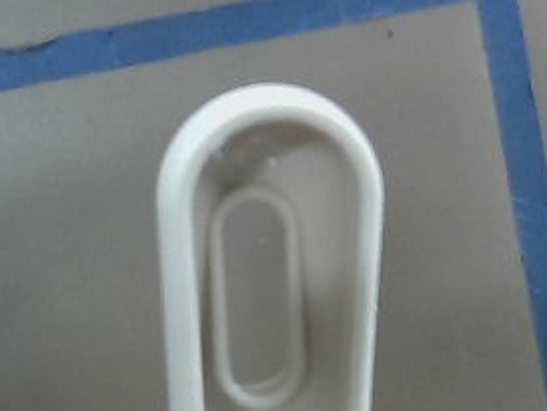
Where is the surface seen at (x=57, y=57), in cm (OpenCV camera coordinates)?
(-5.1, -3.5, 22.1)

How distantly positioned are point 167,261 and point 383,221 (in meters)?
0.100

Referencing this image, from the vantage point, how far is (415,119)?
9.03 inches

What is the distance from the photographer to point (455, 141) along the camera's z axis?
0.756 feet

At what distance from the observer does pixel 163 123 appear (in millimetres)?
224

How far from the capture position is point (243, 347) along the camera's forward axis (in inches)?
8.44

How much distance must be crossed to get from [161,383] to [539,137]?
0.109 metres

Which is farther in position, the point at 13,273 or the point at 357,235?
the point at 13,273

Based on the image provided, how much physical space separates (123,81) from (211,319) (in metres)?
0.090

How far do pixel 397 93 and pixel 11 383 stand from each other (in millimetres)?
116

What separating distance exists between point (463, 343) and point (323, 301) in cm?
9.3

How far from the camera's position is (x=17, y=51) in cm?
22.0

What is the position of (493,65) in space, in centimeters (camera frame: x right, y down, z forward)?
(5.2, -3.3, 23.2)

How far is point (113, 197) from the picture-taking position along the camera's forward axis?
0.222 m

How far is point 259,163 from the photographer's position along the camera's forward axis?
0.142 metres

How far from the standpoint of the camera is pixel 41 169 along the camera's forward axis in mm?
220

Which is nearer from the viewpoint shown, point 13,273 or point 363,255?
point 363,255

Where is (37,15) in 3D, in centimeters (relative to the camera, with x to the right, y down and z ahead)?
(-5.6, -4.5, 22.1)

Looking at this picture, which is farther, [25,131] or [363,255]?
[25,131]

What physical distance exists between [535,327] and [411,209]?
4.2 centimetres

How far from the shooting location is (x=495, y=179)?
231 millimetres
